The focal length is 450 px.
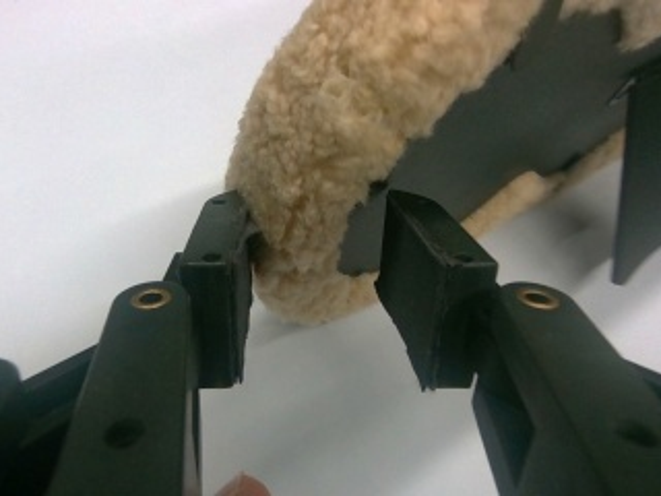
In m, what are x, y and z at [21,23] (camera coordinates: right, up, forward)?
(-0.164, 0.120, 0.221)

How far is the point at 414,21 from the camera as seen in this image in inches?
3.17

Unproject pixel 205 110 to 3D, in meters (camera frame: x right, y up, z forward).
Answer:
(-0.060, 0.066, 0.210)

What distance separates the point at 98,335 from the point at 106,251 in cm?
3.4

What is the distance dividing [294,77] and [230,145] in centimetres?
11.7

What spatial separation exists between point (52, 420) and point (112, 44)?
22.3cm

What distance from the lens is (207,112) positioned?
209mm

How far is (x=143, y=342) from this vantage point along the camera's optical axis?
0.064m

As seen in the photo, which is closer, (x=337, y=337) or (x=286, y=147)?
(x=286, y=147)

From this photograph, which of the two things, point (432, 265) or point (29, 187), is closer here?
point (432, 265)

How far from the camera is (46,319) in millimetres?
146

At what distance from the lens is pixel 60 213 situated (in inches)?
6.61

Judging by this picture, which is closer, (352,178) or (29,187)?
(352,178)

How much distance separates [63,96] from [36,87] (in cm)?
1.4

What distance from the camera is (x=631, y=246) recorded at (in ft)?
0.582

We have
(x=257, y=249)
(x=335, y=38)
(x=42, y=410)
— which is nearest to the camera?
(x=42, y=410)

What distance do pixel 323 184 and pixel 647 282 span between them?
17.0cm

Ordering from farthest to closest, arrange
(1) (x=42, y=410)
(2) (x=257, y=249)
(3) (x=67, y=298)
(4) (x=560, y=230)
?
(4) (x=560, y=230), (3) (x=67, y=298), (2) (x=257, y=249), (1) (x=42, y=410)

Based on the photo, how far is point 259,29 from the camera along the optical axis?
250 millimetres

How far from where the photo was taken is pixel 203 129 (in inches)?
8.00

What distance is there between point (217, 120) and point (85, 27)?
0.327 feet

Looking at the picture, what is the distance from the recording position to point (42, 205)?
16.8 cm

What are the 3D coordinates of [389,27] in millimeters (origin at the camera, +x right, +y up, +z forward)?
(10, 40, 82)
